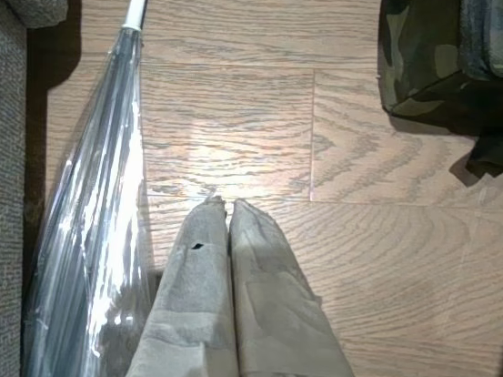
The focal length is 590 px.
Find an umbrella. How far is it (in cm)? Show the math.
Location: (90, 297)
Edges: (40, 240), (150, 263)
Size in the image = sqrt((150 - 40)^2 + (263 - 240)^2) = 112 px
Actual size ≈ 10.5 cm
Distance = focal length * actual size / size in the image = 590 * 10.5 / 112 = 55.3 cm
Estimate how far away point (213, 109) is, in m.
0.589
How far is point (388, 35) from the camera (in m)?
0.554
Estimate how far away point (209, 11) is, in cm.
58.8
